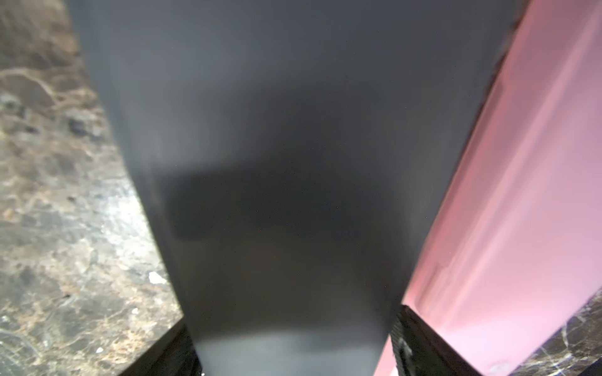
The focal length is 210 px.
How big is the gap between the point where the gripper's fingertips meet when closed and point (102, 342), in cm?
10.1

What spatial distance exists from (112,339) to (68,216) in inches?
2.73

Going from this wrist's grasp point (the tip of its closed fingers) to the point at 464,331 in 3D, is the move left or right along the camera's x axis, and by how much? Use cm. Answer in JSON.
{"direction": "right", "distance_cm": 8.0}

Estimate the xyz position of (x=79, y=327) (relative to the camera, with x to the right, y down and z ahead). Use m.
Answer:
(-0.103, 0.059, 0.100)

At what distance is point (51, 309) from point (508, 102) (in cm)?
18.6

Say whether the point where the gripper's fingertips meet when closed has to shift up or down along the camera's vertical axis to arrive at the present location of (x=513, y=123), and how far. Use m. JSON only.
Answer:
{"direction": "up", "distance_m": 0.069}

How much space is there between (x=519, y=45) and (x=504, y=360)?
0.508ft

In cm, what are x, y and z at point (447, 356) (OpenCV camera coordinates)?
(4.5, 4.6, 6.4)

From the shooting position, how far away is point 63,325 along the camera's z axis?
3.85 inches

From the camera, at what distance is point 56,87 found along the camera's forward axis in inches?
2.22

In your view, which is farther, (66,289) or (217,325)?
(66,289)

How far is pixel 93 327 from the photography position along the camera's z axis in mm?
100

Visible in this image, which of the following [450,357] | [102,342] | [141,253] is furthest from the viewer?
[102,342]

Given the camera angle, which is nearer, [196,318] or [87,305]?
[196,318]

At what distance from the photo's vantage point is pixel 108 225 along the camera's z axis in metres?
0.076

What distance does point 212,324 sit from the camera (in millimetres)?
66

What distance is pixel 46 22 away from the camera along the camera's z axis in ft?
0.164

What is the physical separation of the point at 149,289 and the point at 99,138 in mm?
62

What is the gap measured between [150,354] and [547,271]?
0.151 m

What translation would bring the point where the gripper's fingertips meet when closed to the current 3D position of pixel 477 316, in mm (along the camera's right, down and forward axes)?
(83, 3, 2)

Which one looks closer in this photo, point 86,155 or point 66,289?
point 86,155

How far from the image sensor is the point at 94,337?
10.4 centimetres

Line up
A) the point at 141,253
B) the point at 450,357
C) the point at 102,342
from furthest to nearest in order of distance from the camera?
the point at 102,342, the point at 141,253, the point at 450,357

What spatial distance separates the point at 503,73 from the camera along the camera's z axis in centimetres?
6.1

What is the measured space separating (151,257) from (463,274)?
0.124m

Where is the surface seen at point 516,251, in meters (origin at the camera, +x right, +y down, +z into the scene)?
(0.082, 0.020, 0.079)

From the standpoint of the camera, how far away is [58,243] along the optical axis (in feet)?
0.256
